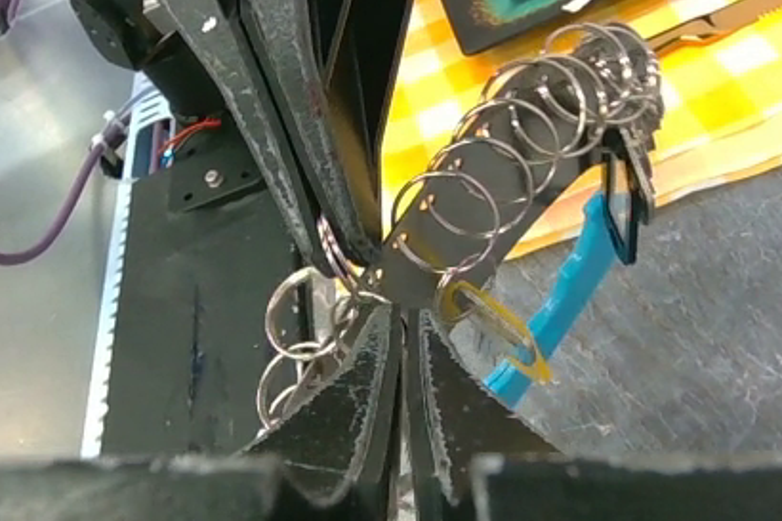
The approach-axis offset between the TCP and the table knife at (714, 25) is 253mm.
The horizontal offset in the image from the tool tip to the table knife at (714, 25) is 162mm to the right.
